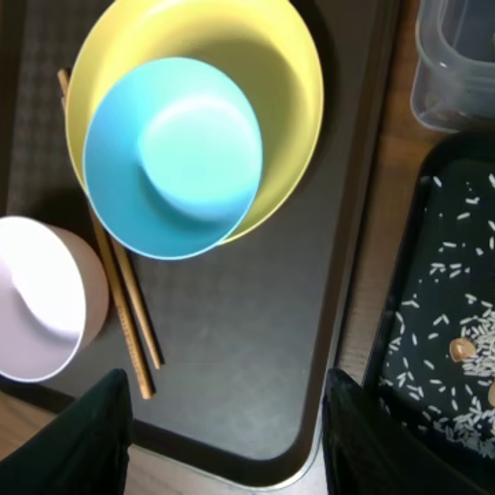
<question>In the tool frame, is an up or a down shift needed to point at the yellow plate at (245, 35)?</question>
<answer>For pointing at the yellow plate at (245, 35), the required vertical shift in the gripper's own frame is up.</answer>
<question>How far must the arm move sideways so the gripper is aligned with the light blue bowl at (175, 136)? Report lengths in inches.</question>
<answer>Roughly 1.3 in left for the light blue bowl at (175, 136).</answer>
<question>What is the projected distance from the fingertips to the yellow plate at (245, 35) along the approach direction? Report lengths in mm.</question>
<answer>It's 254 mm.</answer>
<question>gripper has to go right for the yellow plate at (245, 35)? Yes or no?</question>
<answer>yes</answer>
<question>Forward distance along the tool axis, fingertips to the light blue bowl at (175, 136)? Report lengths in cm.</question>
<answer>Around 24.3 cm to go.</answer>
